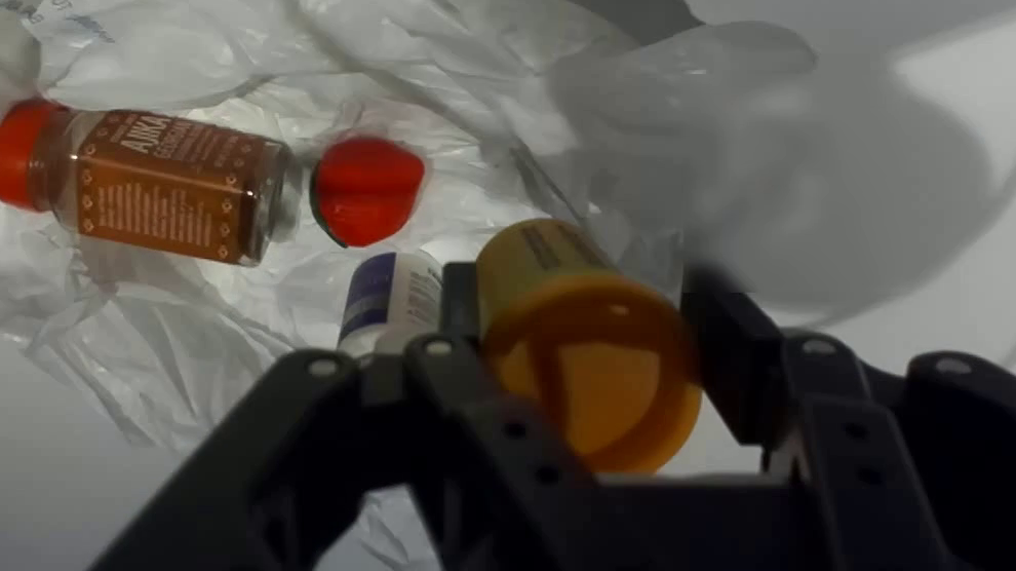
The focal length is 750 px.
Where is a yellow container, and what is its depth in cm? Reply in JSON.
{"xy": [592, 356], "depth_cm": 15.3}
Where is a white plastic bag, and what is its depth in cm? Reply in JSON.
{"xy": [156, 48], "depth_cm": 28.5}
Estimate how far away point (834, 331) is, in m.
0.376
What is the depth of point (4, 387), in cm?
42.7
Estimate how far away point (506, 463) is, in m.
0.089
